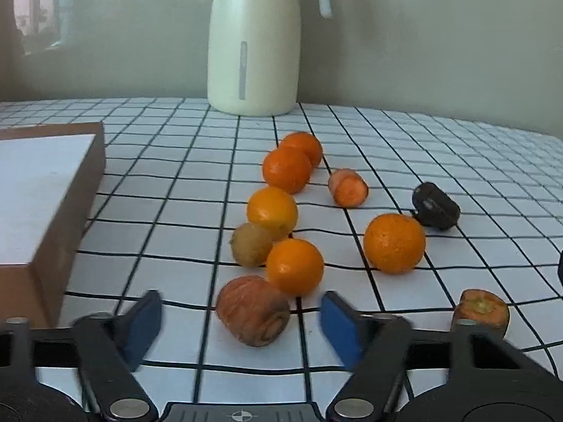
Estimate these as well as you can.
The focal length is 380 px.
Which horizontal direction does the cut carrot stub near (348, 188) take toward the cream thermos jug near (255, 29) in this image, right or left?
left
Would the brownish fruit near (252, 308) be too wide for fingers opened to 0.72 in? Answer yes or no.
yes
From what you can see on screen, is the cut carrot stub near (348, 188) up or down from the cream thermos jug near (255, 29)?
down
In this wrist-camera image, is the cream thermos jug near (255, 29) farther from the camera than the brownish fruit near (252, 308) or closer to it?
farther
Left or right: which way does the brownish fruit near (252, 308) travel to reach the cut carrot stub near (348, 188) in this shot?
right
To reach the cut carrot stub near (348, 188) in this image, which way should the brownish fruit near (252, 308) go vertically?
up
